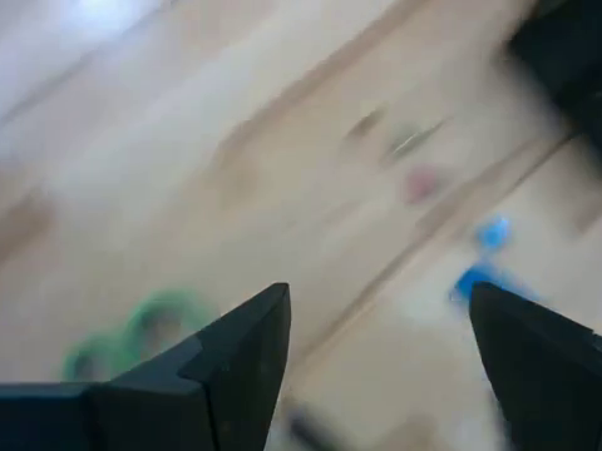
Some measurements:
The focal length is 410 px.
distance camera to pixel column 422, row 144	227 mm
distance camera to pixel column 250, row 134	237 mm
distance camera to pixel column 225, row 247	225 mm
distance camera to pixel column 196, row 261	225 mm
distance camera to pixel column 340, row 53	244 mm
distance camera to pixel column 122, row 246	230 mm
